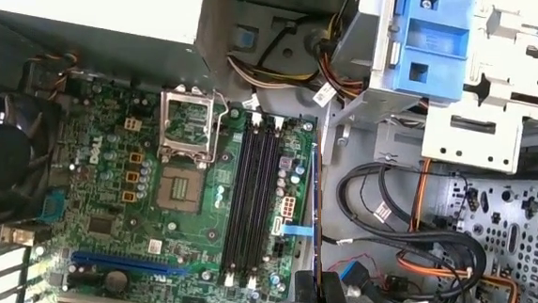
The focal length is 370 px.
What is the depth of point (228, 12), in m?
0.31
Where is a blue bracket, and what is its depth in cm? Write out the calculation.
Pixel: (434, 6)
Endpoints: (396, 22), (470, 32)
Span in the image = sqrt((470 - 396)^2 + (32 - 22)^2) = 75 px
Real span: about 4.3 cm
Distance from the camera = focal length * real span / span in the image = 370 * 4.3 / 75 = 21.2 cm
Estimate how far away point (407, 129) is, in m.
0.33
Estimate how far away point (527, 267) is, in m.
0.26
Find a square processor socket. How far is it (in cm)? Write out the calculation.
Pixel: (181, 184)
Endpoints: (159, 185), (202, 192)
Span in the image = sqrt((202 - 159)^2 + (192 - 185)^2) = 44 px
Real span: about 4.1 cm
Distance from the camera = focal length * real span / span in the image = 370 * 4.1 / 44 = 34.5 cm
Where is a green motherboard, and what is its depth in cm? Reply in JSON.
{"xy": [144, 233], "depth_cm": 35.0}
